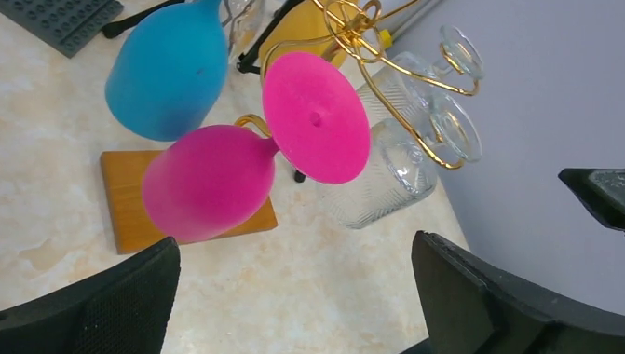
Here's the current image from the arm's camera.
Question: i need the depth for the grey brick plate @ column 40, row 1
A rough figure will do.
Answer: 49 centimeters.

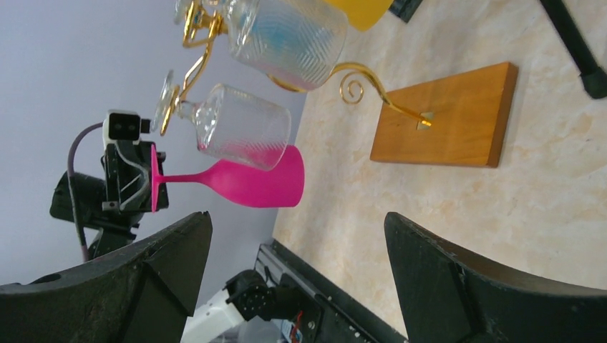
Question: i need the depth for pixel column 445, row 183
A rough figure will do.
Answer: 40 centimeters.

